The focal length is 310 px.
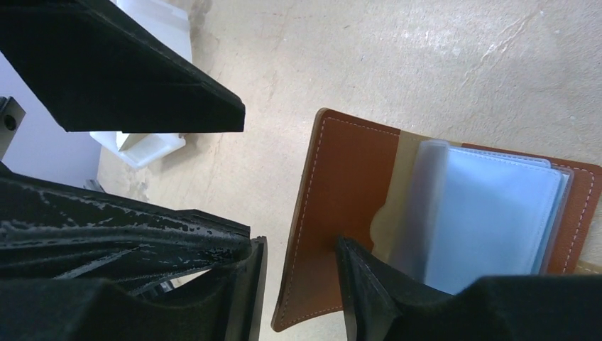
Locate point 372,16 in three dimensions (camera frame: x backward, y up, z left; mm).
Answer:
(-205, 106, -44)

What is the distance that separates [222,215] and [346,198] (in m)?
0.212

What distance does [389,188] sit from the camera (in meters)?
0.151

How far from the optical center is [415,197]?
0.166 m

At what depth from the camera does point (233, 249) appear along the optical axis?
4.03 inches

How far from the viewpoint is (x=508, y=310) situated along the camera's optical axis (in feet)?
0.104

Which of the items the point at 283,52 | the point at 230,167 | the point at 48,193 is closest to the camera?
the point at 48,193

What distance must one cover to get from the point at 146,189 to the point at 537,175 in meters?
0.452

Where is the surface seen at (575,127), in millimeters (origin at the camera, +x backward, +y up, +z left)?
(-135, 21, -120)

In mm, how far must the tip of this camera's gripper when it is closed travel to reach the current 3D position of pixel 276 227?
116

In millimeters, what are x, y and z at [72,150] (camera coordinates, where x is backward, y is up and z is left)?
(-590, 48, 454)

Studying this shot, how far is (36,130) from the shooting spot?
53.9 cm

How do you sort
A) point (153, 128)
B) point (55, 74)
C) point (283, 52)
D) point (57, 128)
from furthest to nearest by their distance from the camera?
point (57, 128) → point (283, 52) → point (153, 128) → point (55, 74)

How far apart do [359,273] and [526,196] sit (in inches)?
3.93

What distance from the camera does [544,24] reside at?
144mm

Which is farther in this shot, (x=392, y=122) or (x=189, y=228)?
(x=392, y=122)

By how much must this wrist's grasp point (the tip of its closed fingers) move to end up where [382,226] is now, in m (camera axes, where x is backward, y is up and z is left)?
(-0.009, 0.000, -0.040)

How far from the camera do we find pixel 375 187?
5.62 inches

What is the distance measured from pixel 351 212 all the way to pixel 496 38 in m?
0.119

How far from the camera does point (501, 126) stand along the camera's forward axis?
0.154m

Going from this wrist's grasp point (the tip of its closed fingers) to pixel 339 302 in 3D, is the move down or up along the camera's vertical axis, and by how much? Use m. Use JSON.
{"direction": "down", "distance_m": 0.036}

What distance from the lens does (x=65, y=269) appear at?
0.258 ft

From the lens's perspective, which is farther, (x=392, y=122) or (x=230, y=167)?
(x=230, y=167)

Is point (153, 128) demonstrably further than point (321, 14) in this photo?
No

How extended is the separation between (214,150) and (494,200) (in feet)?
0.861

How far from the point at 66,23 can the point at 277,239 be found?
0.200 metres

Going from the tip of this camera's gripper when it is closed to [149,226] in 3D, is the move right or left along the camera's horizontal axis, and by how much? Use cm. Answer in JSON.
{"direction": "left", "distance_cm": 3.7}
